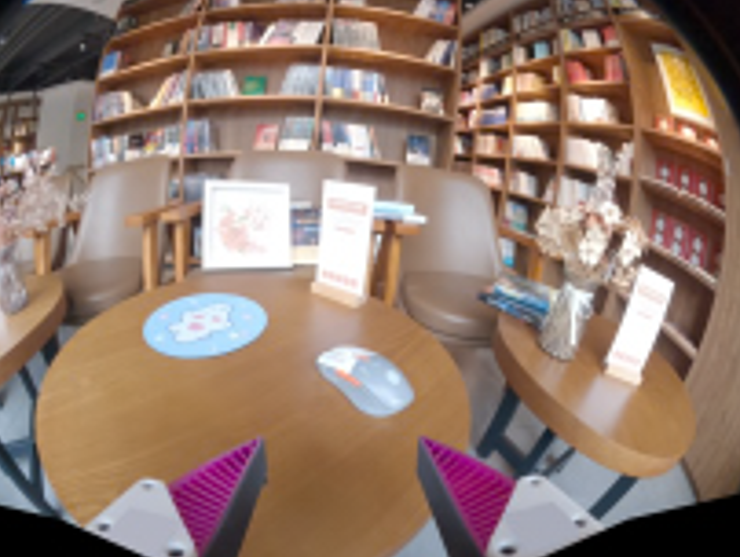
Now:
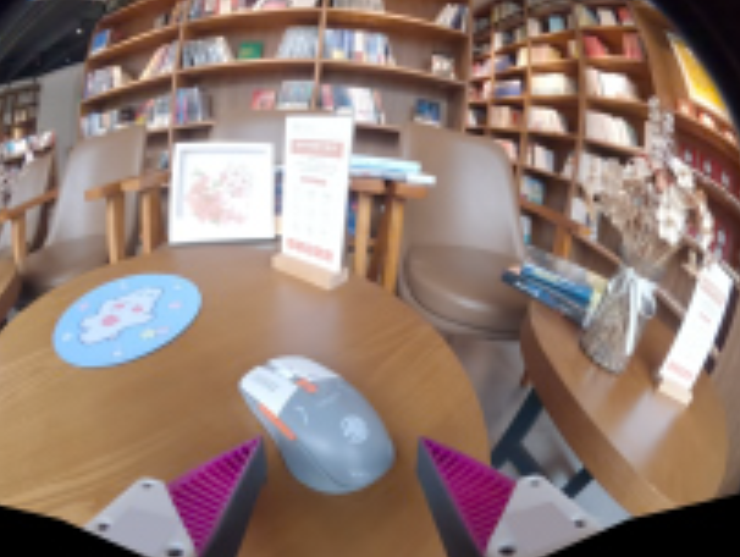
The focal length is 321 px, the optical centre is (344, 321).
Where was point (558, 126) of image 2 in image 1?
[540, 152]
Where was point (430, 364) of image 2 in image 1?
[427, 352]
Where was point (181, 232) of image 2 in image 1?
[213, 259]
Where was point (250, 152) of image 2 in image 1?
[270, 191]
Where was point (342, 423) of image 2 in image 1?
[384, 374]
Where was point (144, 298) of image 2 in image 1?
[219, 311]
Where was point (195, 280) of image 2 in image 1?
[255, 299]
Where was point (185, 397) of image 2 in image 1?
[277, 372]
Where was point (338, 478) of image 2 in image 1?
[384, 405]
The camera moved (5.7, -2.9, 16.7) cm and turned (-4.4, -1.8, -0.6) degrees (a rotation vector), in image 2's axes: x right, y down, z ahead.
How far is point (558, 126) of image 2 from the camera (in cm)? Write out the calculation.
Match in image 1: (540, 152)
Lens distortion: too large to triangulate
Depth ≈ 173.0 cm
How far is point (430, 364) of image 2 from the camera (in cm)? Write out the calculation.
Match in image 1: (427, 352)
Lens distortion: small
Without the rotation = (427, 352) rotated by (4.4, 1.8, 0.6) degrees = (437, 328)
Parallax in y = 328 - 364 = -36 px
Pixels from centre = 328 - 321 = 7 px
Depth = (focal length · move down - pixels from centre · move ahead) / parallax = (321 · (-2.9) - 7 · 16.7) / (-36) = (-930.9 - 116.9) / (-36) = -1047.8 / (-36) = 29.1 cm
